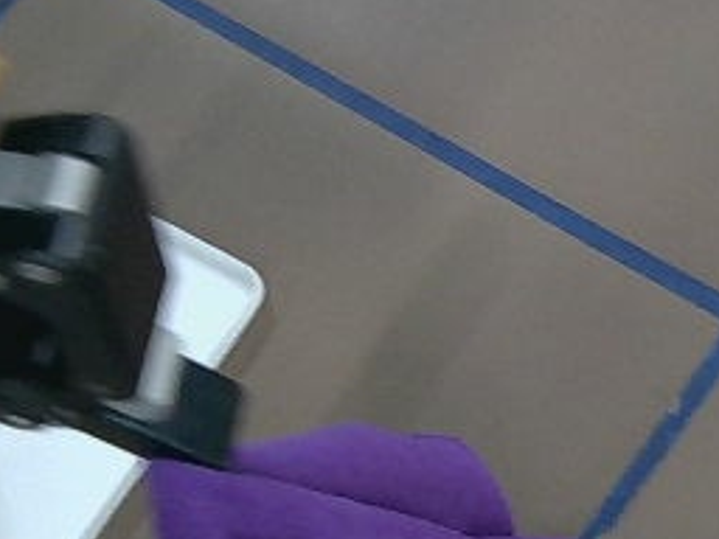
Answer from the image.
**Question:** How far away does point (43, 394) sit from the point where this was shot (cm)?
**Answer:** Roughly 25.2 cm.

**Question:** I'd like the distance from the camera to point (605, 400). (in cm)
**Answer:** Roughly 49.9 cm.

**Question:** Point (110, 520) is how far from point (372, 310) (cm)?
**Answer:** Roughly 13.6 cm.

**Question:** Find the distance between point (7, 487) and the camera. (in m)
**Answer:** Roughly 0.562 m.

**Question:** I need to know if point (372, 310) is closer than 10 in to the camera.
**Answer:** No.

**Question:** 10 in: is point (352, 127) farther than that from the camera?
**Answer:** Yes.

